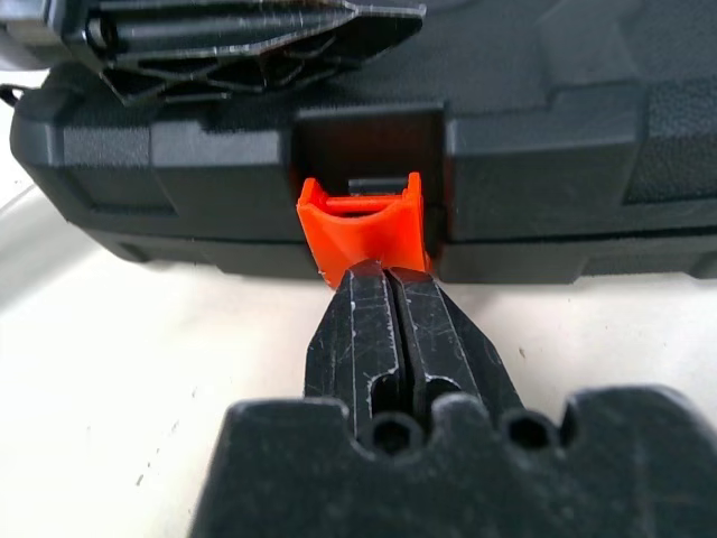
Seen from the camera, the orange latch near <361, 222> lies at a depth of 107 millimeters.
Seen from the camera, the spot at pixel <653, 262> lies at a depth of 120 millimeters.
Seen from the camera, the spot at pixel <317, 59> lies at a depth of 99 millimeters.
